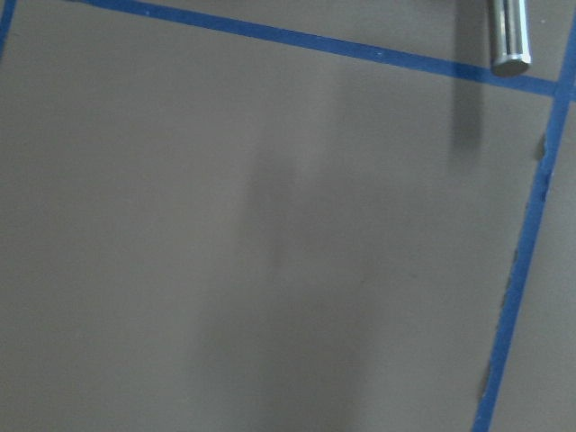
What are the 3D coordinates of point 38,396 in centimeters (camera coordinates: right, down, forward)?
(-18.5, 13.4, 30.5)

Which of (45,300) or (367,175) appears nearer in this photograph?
(367,175)

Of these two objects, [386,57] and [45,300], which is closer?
[386,57]

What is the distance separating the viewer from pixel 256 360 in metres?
0.285

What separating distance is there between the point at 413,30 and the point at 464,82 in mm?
49

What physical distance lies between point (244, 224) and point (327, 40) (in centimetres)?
13.9

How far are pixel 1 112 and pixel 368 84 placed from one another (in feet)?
0.904

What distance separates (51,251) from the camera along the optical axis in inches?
12.09

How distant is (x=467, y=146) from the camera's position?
0.890ft

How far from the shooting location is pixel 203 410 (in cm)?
28.8

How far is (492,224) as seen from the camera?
0.880 ft

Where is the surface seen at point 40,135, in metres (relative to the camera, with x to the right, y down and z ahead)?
(-0.187, -0.059, 0.311)

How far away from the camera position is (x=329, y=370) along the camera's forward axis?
27.8cm

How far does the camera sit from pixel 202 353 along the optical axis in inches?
11.41

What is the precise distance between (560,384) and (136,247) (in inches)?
11.60

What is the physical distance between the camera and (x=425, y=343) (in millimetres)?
271

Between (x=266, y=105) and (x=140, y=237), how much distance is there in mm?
129

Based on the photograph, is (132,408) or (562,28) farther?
(132,408)

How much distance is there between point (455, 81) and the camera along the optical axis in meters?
0.274

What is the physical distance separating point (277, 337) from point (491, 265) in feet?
0.485

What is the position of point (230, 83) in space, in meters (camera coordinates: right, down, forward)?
(-0.041, -0.093, 0.293)
